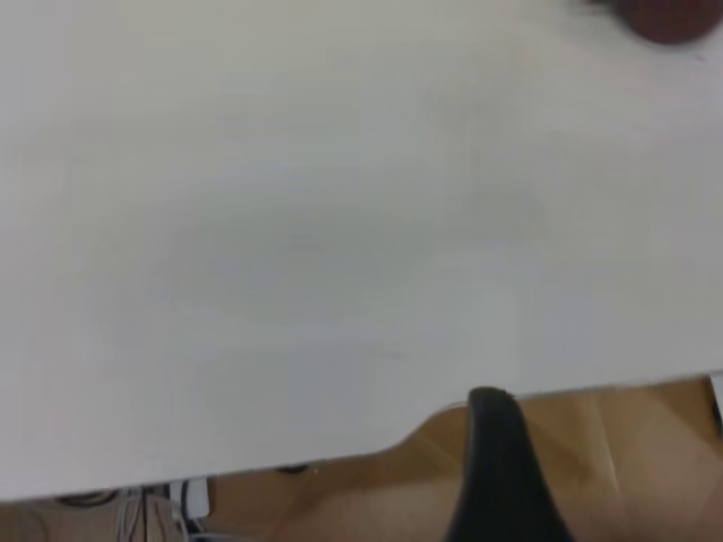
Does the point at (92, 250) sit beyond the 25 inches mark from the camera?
No.
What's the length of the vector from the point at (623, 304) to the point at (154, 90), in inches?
14.9 inches.
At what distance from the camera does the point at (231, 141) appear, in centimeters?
51.8 centimeters.
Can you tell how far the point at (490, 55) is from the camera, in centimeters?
54.7 centimeters.
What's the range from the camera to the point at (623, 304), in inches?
19.2 inches.
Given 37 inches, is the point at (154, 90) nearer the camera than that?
Yes.
